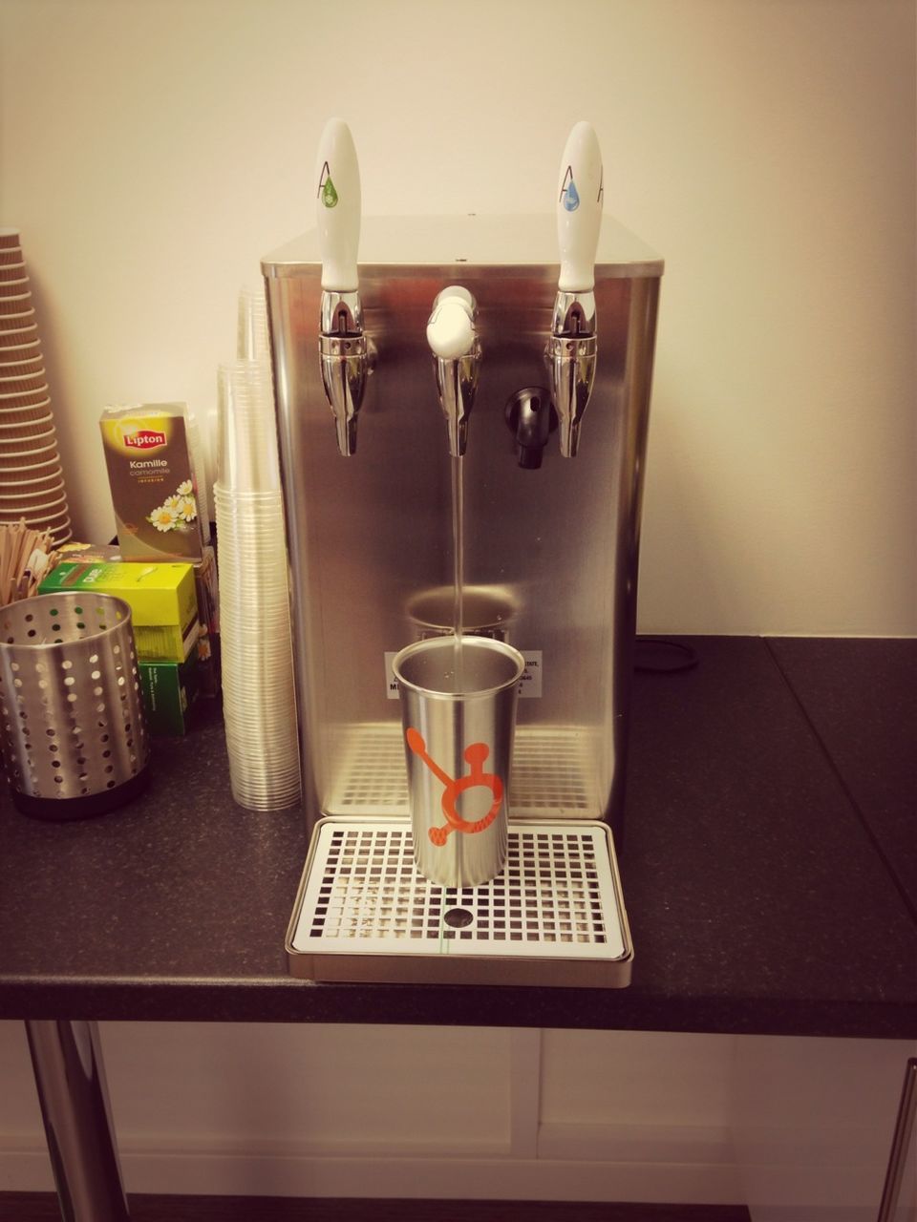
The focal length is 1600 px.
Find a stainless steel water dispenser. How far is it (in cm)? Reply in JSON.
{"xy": [516, 476], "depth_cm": 102.7}
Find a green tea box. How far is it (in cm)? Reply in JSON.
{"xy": [144, 601], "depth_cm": 126.0}
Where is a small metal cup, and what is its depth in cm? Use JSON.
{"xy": [458, 753], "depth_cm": 100.1}
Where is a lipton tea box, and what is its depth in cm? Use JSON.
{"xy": [152, 481], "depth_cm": 133.3}
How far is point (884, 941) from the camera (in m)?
1.06
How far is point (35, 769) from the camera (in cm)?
117.2
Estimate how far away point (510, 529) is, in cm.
104.0
